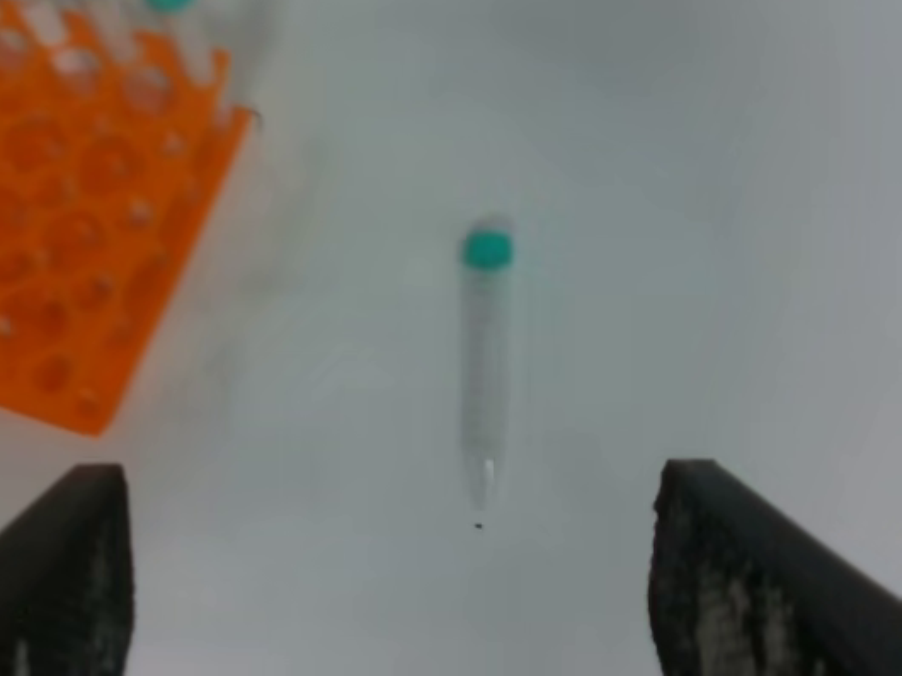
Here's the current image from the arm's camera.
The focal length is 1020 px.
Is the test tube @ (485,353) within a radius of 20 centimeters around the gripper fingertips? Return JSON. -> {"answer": false}
